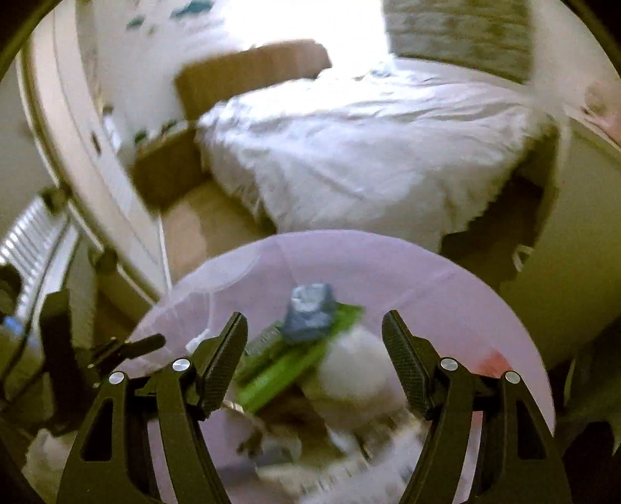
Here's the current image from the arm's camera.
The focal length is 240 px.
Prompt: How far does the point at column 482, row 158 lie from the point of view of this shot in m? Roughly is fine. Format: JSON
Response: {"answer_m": 0.61}

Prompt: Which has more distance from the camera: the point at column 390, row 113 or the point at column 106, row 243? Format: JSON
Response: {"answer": "point at column 390, row 113"}

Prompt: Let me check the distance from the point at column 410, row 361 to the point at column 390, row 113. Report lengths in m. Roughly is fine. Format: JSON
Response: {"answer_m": 1.33}

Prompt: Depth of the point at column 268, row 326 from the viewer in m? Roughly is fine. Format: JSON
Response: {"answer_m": 0.27}

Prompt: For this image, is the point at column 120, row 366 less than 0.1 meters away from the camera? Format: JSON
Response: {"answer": false}

